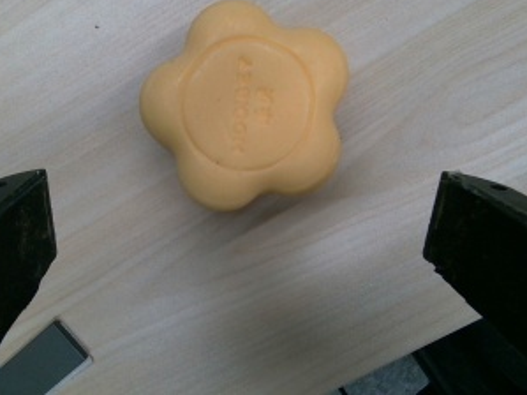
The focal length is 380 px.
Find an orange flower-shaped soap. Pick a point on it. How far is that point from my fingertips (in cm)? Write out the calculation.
Where the fingertips would meet: at (246, 209), depth ~ 11.4 cm
Orange flower-shaped soap: at (240, 99), depth ~ 11.1 cm
Ahead = object depth - fingertip depth = 11.1 - 11.4 = -0.3 cm
Right of the fingertips ~ -0.2 cm
Down from the fingertips ~ -3.2 cm
Total distance = sqrt(ahead**2 + right**2 + down**2) = sqrt((-0.3)**2 + (-0.2)**2 + (-3.2)**2) = 3.2 cm
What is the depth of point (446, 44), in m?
0.139
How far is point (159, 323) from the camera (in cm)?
15.5
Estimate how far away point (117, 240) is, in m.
0.153
